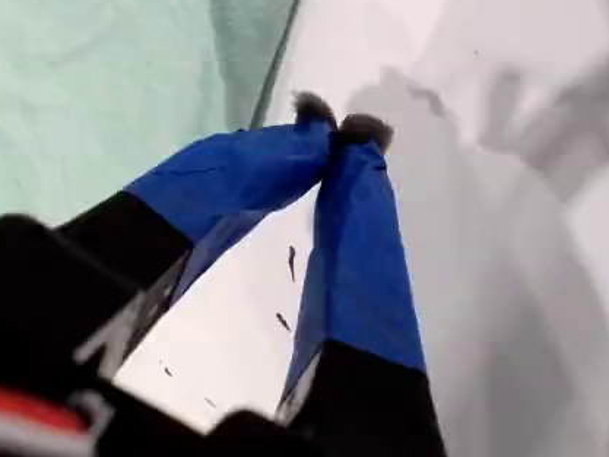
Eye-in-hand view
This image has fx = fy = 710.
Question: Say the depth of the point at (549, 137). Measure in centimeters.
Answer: 18.5

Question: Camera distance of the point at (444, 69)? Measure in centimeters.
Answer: 19.7

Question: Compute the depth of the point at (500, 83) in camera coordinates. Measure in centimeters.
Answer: 18.8

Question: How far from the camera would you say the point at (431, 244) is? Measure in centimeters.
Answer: 21.6

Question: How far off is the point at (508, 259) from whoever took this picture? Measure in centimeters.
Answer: 20.2

